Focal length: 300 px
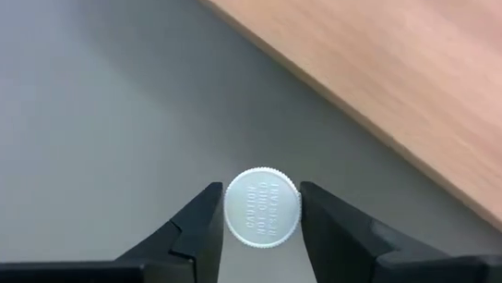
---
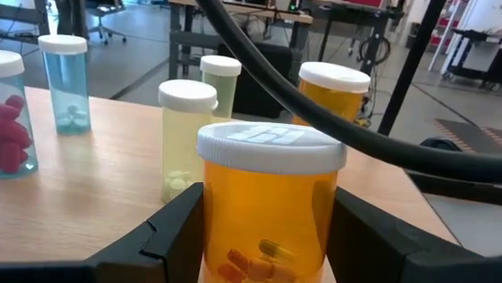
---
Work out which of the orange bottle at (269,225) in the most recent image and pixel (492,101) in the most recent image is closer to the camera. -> the orange bottle at (269,225) in the most recent image
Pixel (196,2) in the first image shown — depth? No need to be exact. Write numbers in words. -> seven inches
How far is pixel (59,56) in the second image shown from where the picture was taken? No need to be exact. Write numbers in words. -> seven inches
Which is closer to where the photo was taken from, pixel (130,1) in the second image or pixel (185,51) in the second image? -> pixel (185,51) in the second image
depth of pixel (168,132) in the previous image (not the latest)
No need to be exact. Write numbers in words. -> seven inches
